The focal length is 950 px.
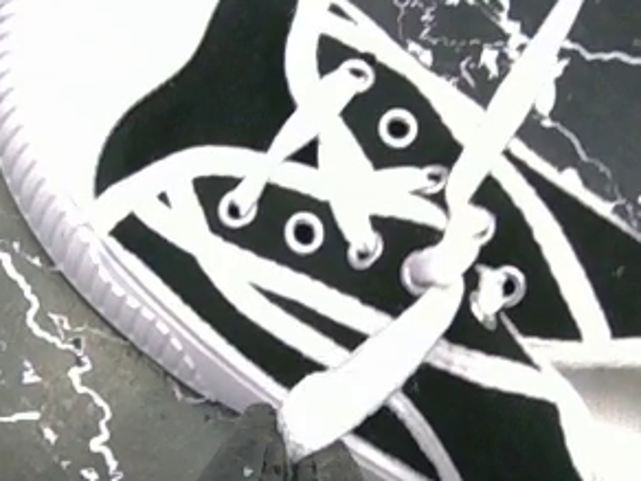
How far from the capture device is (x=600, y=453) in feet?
0.58

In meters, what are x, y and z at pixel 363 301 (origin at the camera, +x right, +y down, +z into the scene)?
(0.009, 0.013, 0.198)

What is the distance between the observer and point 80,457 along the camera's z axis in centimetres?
23.1

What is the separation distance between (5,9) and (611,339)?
0.15 meters

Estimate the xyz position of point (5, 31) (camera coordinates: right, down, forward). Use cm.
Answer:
(-7.2, -4.7, 22.1)

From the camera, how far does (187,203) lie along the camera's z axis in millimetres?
209

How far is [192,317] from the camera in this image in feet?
0.69

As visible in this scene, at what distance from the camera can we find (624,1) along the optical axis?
0.949 feet

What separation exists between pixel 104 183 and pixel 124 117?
0.01 m

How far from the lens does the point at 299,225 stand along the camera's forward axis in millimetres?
205

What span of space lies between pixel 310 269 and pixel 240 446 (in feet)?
0.26

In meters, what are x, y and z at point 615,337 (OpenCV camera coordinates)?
(0.061, 0.020, 0.195)

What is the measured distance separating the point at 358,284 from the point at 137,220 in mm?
51

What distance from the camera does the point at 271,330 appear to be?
0.668 feet

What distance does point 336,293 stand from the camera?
0.20 metres

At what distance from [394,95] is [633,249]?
0.201 feet

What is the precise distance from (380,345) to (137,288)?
68mm

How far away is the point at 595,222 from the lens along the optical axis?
20.3 centimetres

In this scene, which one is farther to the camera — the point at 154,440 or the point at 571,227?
the point at 154,440
